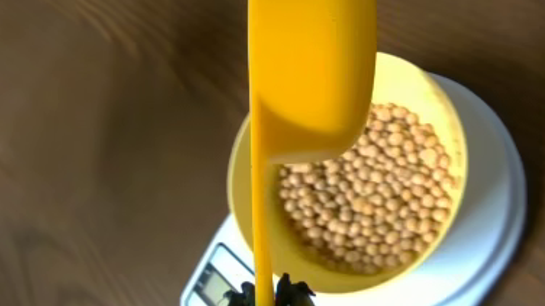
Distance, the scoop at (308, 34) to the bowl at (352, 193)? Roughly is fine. 157 mm
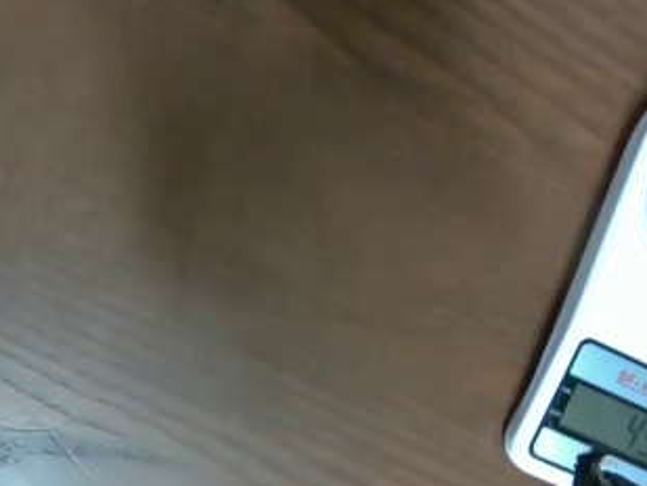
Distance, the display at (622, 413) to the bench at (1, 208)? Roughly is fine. 267 mm
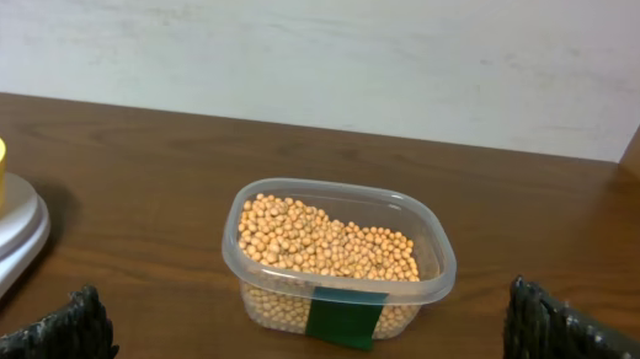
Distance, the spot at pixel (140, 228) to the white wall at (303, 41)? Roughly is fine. 339 mm
